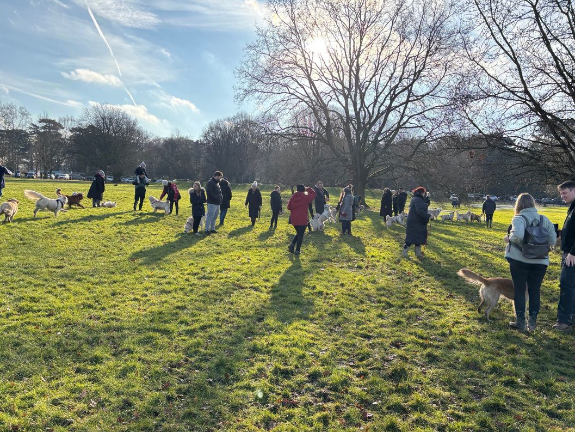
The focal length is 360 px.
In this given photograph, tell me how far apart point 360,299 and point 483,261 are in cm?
610

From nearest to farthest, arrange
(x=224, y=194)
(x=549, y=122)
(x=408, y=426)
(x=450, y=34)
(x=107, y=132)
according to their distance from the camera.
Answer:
(x=408, y=426), (x=549, y=122), (x=224, y=194), (x=450, y=34), (x=107, y=132)

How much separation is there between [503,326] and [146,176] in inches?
589

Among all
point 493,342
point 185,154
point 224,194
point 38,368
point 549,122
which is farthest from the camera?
point 185,154

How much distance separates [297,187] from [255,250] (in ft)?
7.93

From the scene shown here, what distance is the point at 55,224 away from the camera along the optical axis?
1238 cm

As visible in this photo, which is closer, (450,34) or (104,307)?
(104,307)

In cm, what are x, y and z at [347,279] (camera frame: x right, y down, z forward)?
(144, 151, 852)

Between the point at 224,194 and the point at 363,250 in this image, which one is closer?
the point at 363,250

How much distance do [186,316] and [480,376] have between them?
4.24m

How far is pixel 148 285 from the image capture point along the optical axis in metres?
7.26

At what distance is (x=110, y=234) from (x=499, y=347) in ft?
36.9

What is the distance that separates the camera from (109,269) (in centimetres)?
820

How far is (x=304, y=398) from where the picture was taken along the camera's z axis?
3.84 metres

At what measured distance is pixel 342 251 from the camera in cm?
1166

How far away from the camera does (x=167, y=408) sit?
3573 millimetres

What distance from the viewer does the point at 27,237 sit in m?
10.2

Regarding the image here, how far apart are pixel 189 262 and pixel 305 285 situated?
3230 millimetres

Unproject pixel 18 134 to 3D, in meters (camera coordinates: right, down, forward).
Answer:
(-49.78, -15.13, 67.53)

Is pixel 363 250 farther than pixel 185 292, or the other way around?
pixel 363 250

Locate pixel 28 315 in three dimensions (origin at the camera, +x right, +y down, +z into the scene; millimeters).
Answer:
(-3853, 1482, 5420)

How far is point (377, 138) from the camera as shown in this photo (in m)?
26.4

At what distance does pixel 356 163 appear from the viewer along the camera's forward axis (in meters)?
26.8
